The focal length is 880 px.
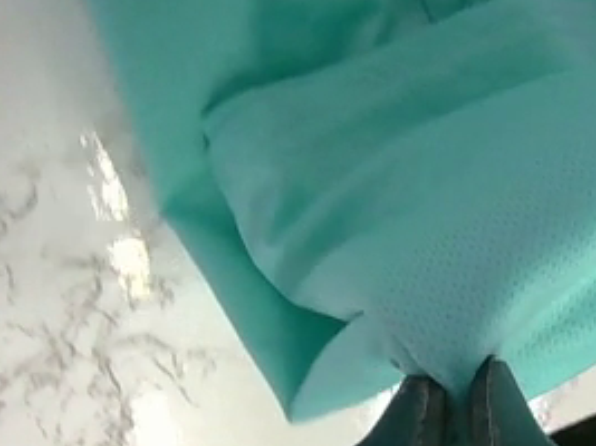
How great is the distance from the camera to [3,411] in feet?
0.862

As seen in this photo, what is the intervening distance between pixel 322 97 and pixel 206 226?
0.050 meters

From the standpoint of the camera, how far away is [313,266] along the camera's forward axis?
0.182m

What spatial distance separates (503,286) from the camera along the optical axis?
141 millimetres

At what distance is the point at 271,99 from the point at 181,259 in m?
0.057

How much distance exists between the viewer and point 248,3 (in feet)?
0.798

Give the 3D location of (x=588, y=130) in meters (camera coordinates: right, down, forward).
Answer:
(0.055, -0.018, 0.160)

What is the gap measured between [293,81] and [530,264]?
4.87 inches

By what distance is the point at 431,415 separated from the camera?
0.121m

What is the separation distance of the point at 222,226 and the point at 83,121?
0.150 feet

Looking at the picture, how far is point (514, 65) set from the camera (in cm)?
24.3

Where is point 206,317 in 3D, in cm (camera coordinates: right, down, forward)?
(-2.7, 3.0, 28.1)

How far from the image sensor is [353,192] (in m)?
0.187

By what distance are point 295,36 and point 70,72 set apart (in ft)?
0.200

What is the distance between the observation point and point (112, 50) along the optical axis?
0.233 metres

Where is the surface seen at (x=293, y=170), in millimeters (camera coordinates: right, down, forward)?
(-1, -13, 223)

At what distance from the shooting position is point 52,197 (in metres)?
0.243
